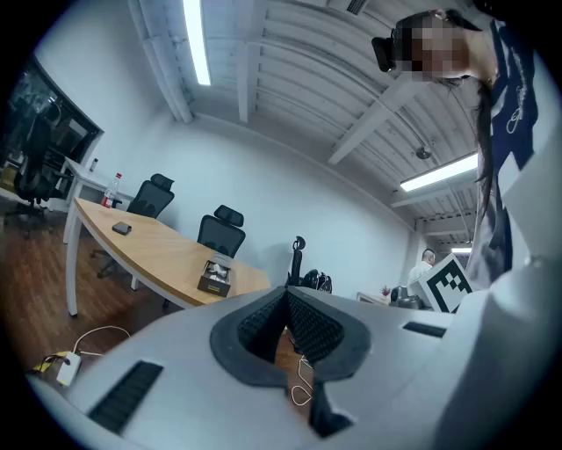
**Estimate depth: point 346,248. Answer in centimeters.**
Its depth is about 221.4 centimeters.

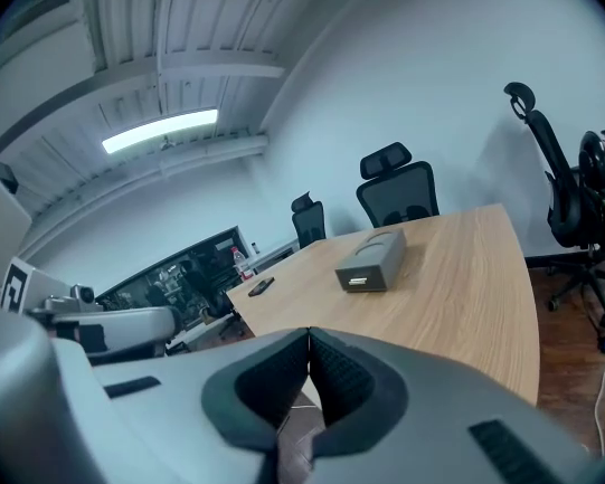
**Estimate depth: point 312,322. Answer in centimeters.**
Its depth is about 34.7 centimeters.

